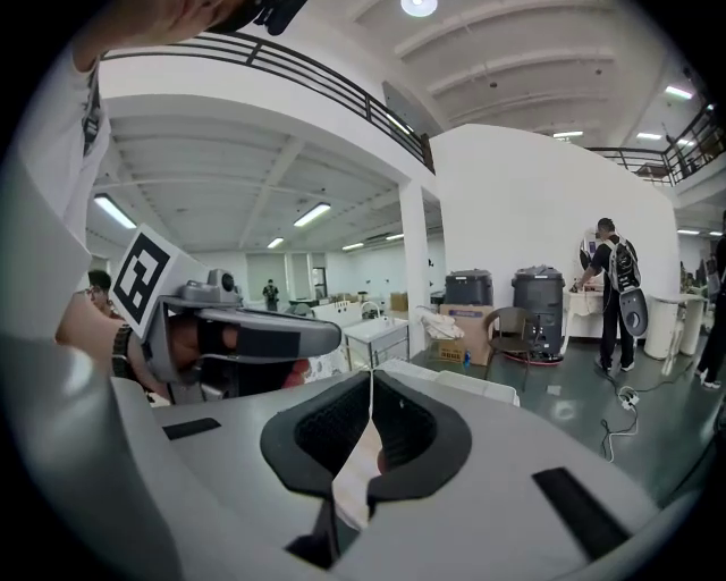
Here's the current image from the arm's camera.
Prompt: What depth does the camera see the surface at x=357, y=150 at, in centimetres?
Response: 134.3 centimetres.

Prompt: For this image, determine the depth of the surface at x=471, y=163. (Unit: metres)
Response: 2.065 metres.

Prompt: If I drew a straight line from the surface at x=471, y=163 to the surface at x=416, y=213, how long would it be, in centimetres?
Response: 139.5 centimetres.

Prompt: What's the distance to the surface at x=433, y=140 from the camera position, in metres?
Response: 2.392 metres.

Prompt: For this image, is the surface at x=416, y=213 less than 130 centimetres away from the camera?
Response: No.

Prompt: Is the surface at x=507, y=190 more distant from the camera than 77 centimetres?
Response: Yes.

